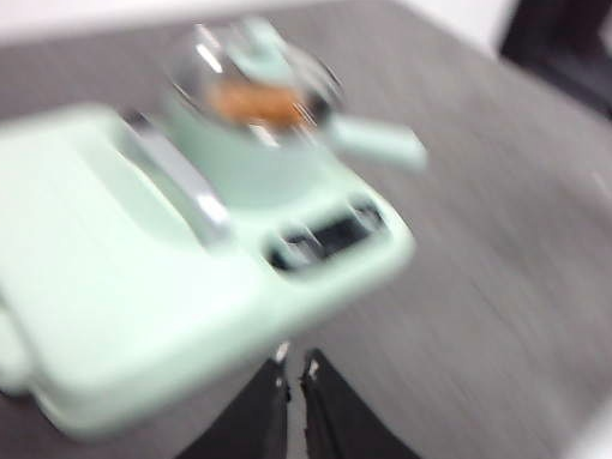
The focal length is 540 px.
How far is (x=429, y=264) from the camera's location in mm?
582

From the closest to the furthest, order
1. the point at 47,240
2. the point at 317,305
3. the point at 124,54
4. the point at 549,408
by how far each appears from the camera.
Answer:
1. the point at 47,240
2. the point at 317,305
3. the point at 549,408
4. the point at 124,54

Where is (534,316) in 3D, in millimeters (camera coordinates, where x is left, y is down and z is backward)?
(-231, 89, -557)

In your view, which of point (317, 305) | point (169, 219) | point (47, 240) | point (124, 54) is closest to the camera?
point (47, 240)

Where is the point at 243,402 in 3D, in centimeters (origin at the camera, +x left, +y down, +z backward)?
(1.1, 3.1, -9.6)

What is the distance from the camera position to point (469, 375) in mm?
486

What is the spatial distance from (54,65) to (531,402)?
26.30 inches

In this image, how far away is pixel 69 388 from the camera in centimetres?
31.6

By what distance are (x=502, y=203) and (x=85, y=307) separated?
0.523 metres

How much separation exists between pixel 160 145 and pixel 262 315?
0.155 meters

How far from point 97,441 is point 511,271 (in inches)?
17.49

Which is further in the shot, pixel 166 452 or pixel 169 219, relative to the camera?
pixel 169 219

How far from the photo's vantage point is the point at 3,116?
607mm

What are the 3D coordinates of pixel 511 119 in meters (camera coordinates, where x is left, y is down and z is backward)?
(-0.319, -0.172, -0.858)

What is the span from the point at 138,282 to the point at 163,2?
2.021ft

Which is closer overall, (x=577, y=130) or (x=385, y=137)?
(x=385, y=137)

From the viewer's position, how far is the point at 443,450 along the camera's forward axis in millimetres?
429

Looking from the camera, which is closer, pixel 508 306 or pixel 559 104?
pixel 508 306

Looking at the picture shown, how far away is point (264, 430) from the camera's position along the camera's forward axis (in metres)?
0.086

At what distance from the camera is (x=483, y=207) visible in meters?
0.675

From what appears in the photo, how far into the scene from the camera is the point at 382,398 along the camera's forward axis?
450mm

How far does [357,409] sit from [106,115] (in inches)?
18.63

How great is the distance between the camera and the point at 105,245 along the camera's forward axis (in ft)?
1.280
